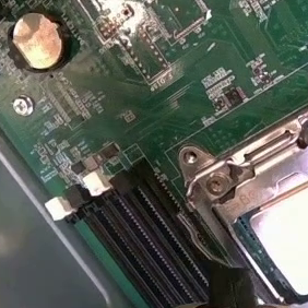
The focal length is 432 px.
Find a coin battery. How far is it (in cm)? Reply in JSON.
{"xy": [37, 40], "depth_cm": 15.4}
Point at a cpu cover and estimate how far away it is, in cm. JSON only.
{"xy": [275, 161], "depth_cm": 14.7}
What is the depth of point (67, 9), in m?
0.153
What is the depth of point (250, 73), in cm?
14.6
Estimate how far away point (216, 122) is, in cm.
15.4
